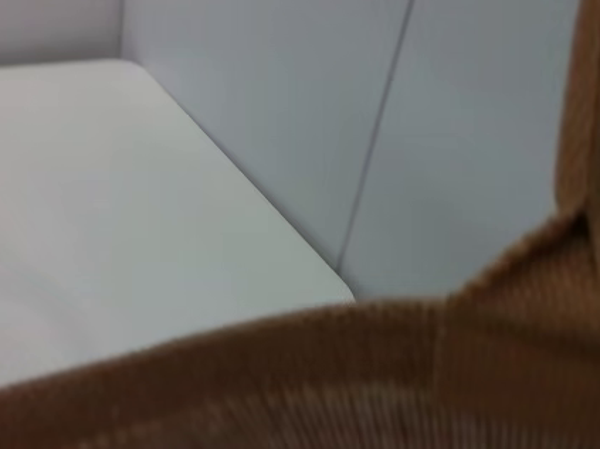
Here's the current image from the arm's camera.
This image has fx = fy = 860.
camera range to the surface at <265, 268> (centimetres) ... 59.4
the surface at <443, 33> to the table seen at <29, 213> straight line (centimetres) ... 30.7
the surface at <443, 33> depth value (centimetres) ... 48.8
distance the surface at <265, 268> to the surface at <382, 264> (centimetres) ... 8.1
